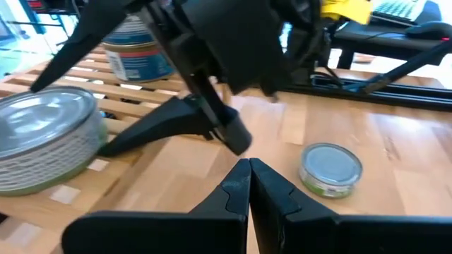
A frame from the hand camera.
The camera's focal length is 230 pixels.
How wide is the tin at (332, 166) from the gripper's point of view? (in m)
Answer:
Just about 0.080 m.
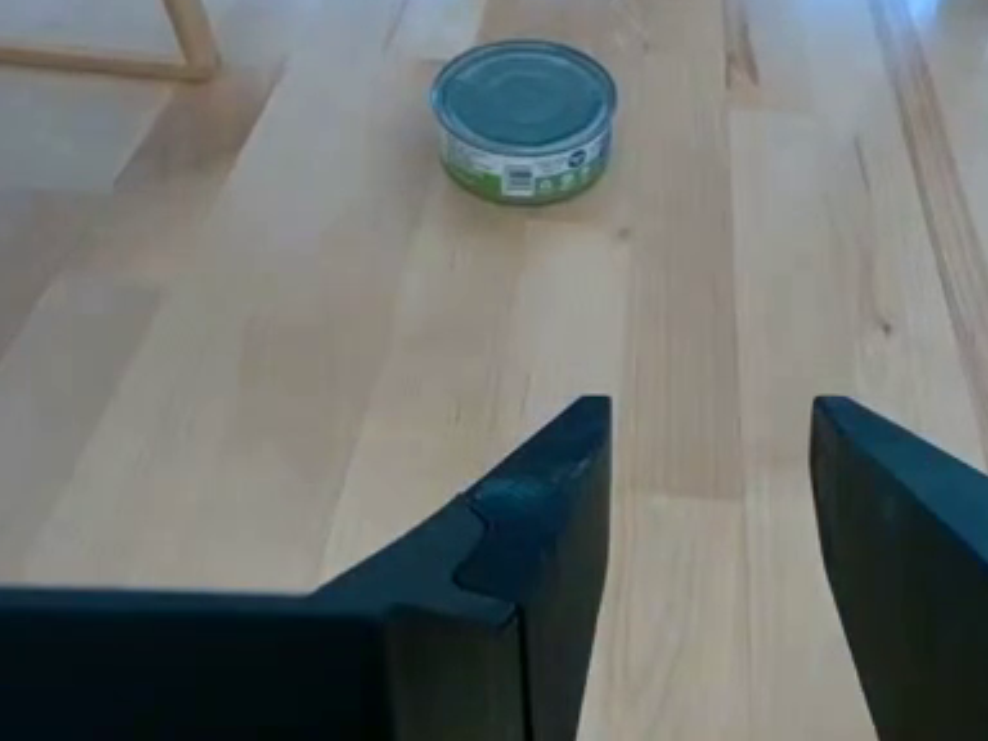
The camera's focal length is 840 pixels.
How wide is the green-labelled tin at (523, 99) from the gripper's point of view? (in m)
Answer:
Just about 0.075 m.
